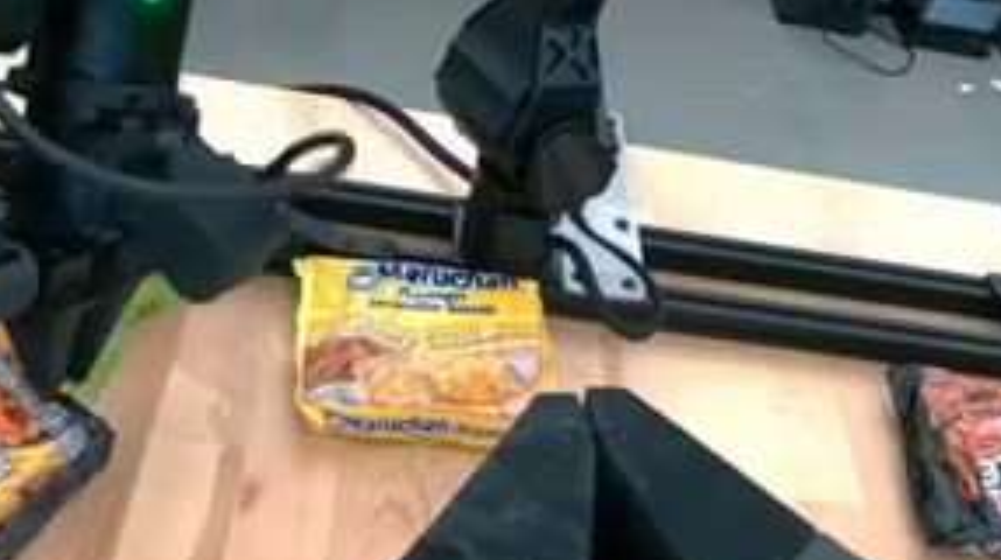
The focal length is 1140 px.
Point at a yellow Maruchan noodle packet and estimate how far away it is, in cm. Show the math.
Pixel: (425, 341)
Edges: (297, 344), (549, 361)
Size in the image = √((549 - 297)² + (361 - 344)²) = 253 px
Real size ≈ 13.1 cm
Distance from the camera = focal length · real size / size in the image = 1140 · 13.1 / 253 = 59.0 cm
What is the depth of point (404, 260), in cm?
65.1
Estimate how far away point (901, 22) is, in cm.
285.0
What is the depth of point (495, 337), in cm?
60.1
